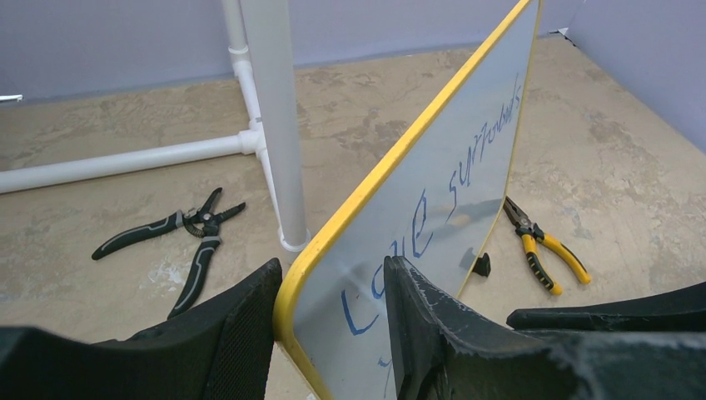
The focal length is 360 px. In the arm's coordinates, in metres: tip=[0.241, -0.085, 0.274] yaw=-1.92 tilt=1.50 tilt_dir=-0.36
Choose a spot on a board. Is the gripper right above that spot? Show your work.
Board: at (433, 192)
Where the gripper would land: (339, 262)
Error right in the image ≈ 0.058 m
Error up in the image ≈ 0.070 m
Image right, in the arm's axes = (cos(yaw), sin(yaw)) = (cos(-1.92), sin(-1.92)) = (-0.342, -0.940)
Image up, in the arm's axes = (-sin(yaw), cos(yaw)) = (0.940, -0.342)
Move = error right · image right + error up · image up = 0.058 · (-0.342, -0.940) + 0.070 · (0.940, -0.342) = (0.046, -0.078) m
Goal = tip + move = (0.241, -0.085) + (0.046, -0.078) = (0.287, -0.163) m
Length of the move = √(0.046² + (-0.078)²) = 0.091 m
Lined up (within 0.02 m)? 0.091 ≥ 0.02, so no
